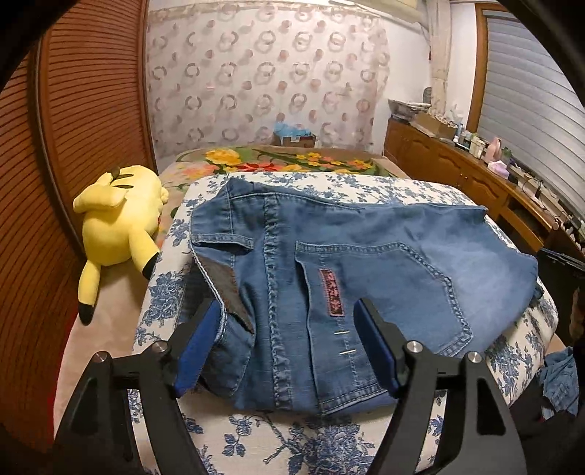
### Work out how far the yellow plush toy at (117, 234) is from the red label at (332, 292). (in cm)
47.5 cm

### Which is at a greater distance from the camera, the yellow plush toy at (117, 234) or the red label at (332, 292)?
the yellow plush toy

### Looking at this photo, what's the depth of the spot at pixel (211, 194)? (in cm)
36.1 cm

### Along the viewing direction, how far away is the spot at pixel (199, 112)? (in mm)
1658 mm

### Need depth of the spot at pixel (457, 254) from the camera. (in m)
0.235 m

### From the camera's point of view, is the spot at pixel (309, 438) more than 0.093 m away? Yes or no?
yes

